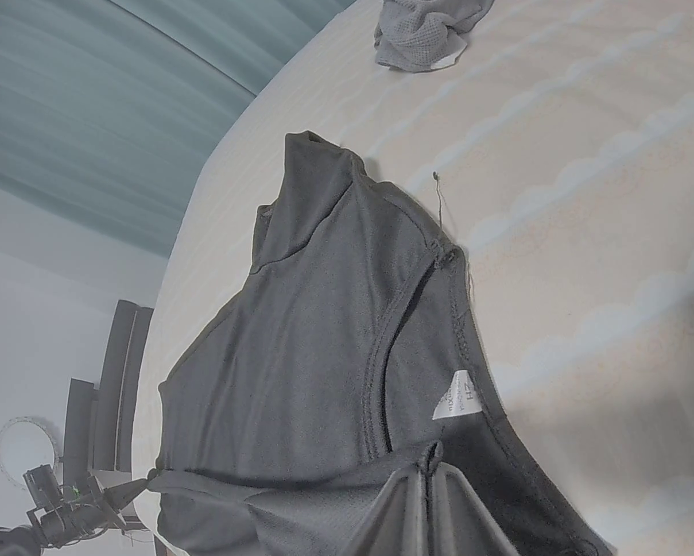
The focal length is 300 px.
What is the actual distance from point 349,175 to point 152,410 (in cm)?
70.1

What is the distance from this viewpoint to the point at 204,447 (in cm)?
31.0

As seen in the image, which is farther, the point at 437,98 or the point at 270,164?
the point at 270,164

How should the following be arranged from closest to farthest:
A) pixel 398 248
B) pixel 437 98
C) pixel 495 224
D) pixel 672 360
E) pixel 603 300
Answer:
pixel 672 360 < pixel 603 300 < pixel 495 224 < pixel 398 248 < pixel 437 98

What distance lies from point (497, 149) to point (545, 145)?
3.1 cm

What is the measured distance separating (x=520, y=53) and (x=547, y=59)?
31 mm

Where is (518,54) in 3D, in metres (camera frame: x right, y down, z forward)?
(0.126, -0.189, 0.187)

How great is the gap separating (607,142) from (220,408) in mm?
397

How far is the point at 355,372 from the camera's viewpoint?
0.579 ft

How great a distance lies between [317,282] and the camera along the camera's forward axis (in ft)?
0.788

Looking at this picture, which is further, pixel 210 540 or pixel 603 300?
pixel 210 540

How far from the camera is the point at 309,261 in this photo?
0.850 feet

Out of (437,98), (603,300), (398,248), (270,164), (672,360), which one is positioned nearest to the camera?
(672,360)

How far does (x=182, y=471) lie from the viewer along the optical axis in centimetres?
31.6

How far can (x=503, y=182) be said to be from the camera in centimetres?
15.6

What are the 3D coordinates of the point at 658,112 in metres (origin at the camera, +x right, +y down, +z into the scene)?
(0.158, -0.098, 0.094)

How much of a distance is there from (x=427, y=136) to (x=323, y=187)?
0.097 meters

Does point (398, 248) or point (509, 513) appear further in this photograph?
point (398, 248)

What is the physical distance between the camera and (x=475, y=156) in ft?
0.587

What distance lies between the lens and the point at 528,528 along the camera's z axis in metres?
0.075

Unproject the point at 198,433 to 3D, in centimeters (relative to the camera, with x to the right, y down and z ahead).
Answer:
(-19.4, 18.5, 33.5)

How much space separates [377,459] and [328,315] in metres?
0.107

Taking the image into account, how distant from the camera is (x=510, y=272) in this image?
0.440ft
